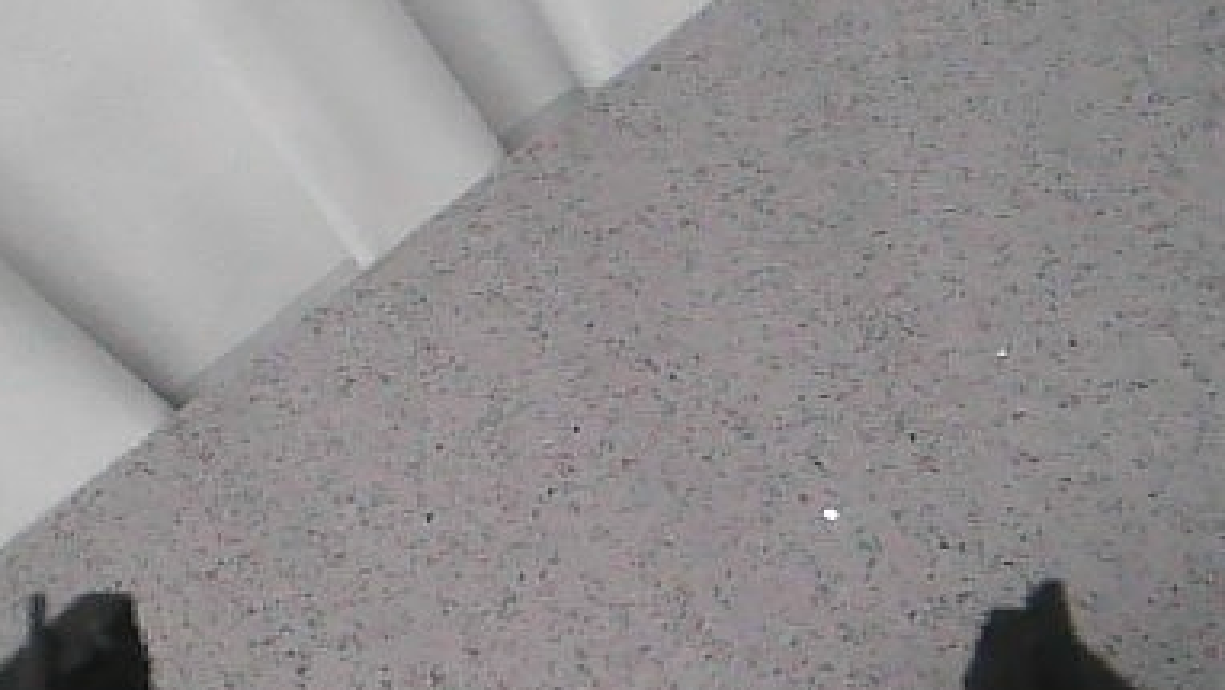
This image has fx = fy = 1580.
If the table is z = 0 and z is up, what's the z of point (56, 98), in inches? Relative to the table, the height of point (56, 98) is 4.9 inches.
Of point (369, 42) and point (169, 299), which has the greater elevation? Of point (369, 42) and point (169, 299), point (369, 42) is higher.
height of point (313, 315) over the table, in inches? Point (313, 315) is 0.0 inches above the table.
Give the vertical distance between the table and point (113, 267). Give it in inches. Point (113, 267) is 2.2 inches above the table.
